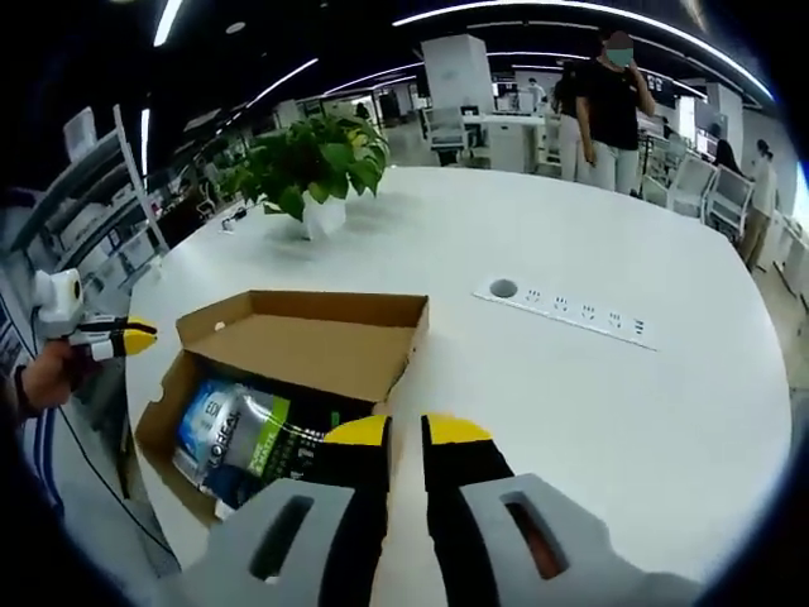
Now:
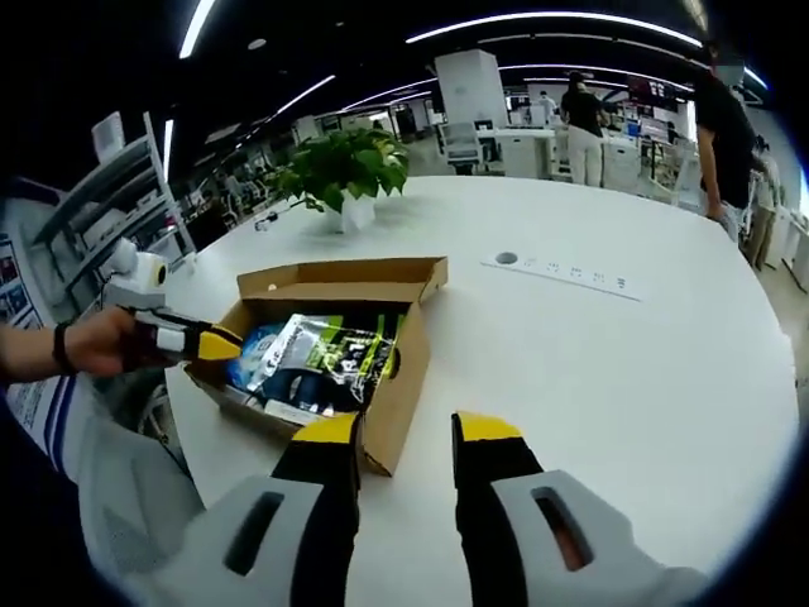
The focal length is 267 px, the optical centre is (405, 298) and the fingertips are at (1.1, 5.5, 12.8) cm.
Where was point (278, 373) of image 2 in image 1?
[223, 468]
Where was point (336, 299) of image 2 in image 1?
[288, 370]
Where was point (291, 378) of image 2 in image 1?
[237, 480]
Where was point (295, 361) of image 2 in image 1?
[239, 456]
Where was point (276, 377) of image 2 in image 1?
[221, 473]
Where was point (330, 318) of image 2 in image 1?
[276, 402]
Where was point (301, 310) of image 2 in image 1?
[249, 379]
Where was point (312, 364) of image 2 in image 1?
[257, 469]
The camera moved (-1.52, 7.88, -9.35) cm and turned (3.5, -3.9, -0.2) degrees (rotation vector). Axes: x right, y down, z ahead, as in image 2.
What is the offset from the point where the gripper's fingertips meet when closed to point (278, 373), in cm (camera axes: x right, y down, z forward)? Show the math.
Same point in image 1: (223, 468)
Lens distortion: too large to triangulate
Depth by eye ≈ 25.1 cm
Right of the camera ≈ -13.4 cm
Down from the camera ≈ 7.9 cm
From the fingertips = (right, down, depth) - fingertips = (-13.4, 7.9, 25.1) - (1.1, 5.5, 12.8) = (-14.5, 2.4, 12.3) cm
Would closing now pinch that exact spot? no
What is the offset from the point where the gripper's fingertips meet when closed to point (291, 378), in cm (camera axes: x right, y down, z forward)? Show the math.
Same point in image 1: (237, 480)
Lens distortion: too large to triangulate
Depth by eye ≈ 24.1 cm
Right of the camera ≈ -11.4 cm
Down from the camera ≈ 8.0 cm
From the fingertips = (right, down, depth) - fingertips = (-11.4, 8.0, 24.1) - (1.1, 5.5, 12.8) = (-12.5, 2.5, 11.3) cm
Would closing now pinch that exact spot? no
